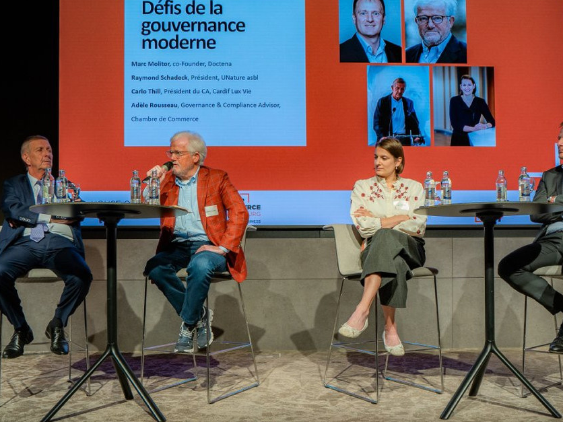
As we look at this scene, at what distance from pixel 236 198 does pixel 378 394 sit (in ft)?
4.35

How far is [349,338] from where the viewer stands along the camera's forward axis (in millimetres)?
4323

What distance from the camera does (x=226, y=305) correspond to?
4.32 m

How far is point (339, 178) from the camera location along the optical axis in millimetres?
4326

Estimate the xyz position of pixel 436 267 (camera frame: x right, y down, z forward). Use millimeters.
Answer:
(1173, 427, 4395)

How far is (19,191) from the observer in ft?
11.4

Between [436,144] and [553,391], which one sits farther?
[436,144]

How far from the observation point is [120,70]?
172 inches

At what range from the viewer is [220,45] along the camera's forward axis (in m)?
4.37

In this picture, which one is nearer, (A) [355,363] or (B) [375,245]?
(B) [375,245]

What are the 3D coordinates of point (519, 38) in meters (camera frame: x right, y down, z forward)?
(1.78, -1.29, 4.39)

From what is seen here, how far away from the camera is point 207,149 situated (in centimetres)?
429

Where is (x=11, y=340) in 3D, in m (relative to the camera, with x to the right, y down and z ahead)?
(-1.41, 0.68, 3.13)

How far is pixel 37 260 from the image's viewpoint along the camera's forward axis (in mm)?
3356

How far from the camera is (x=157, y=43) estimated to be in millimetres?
4380

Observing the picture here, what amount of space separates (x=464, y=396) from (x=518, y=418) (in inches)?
16.2

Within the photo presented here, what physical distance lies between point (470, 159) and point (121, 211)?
8.88 feet

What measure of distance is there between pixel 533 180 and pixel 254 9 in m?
2.41

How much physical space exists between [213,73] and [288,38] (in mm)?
610

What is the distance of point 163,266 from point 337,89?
76.3 inches

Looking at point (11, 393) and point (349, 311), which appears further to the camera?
point (349, 311)
